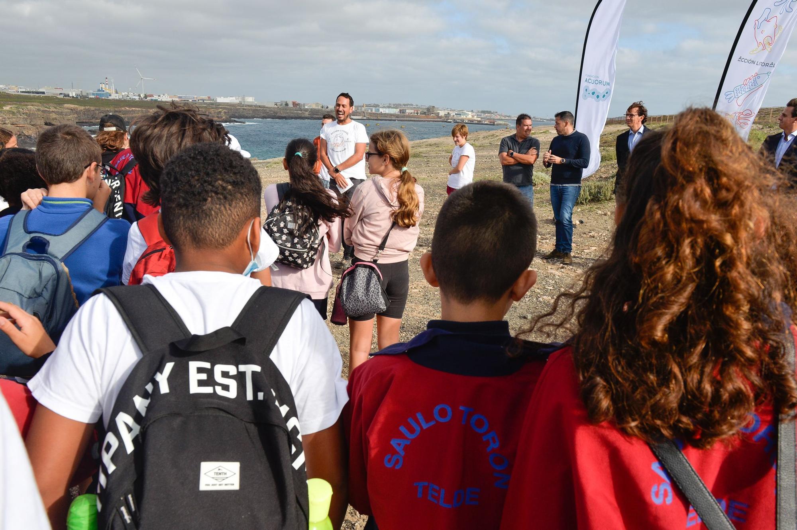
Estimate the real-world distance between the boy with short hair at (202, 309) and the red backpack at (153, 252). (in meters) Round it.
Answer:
0.5
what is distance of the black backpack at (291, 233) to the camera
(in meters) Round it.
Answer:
2.5
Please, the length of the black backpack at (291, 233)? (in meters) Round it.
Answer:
0.3
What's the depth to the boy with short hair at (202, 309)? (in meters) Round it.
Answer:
1.2
